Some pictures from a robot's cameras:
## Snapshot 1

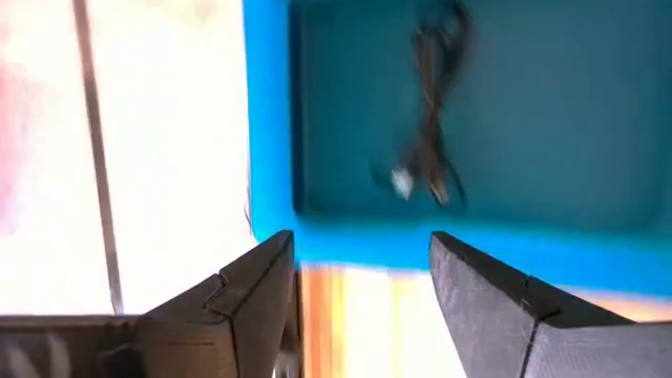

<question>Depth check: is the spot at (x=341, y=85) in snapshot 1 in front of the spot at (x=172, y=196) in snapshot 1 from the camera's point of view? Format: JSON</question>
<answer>{"result": true}</answer>
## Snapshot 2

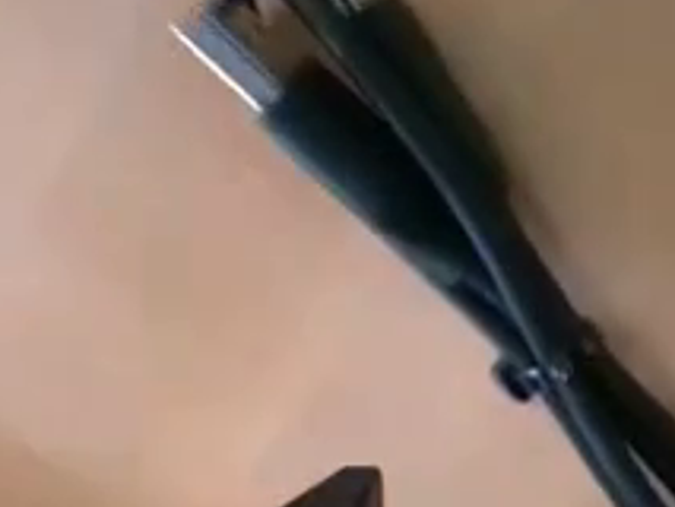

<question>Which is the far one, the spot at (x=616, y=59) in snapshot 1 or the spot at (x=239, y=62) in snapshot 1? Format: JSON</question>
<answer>{"result": "spot at (x=239, y=62) in snapshot 1"}</answer>
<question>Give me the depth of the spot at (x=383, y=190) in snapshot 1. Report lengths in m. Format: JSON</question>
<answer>{"result_m": 0.248}</answer>
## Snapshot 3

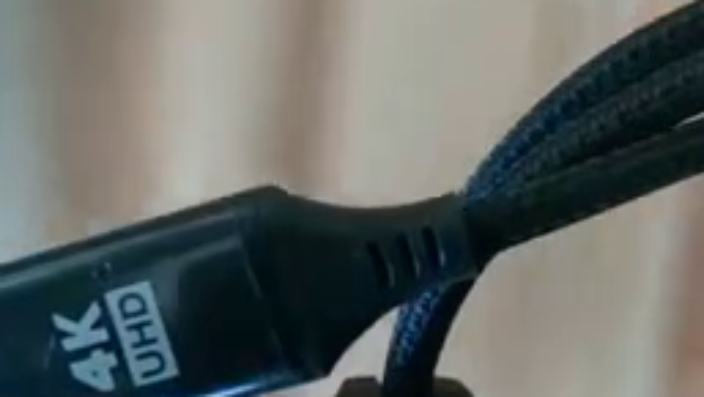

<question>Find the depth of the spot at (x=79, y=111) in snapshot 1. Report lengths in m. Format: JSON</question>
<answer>{"result_m": 0.330}</answer>
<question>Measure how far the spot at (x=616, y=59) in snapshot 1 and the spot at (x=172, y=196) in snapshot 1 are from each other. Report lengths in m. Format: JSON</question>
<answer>{"result_m": 0.343}</answer>
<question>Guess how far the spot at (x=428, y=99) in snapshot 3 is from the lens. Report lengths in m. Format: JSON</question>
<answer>{"result_m": 0.226}</answer>
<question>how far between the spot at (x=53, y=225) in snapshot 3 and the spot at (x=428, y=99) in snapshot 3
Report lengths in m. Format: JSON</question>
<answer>{"result_m": 0.110}</answer>
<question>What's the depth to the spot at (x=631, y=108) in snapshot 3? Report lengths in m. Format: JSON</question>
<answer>{"result_m": 0.089}</answer>
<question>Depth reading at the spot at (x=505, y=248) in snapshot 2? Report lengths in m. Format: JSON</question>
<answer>{"result_m": 0.136}</answer>
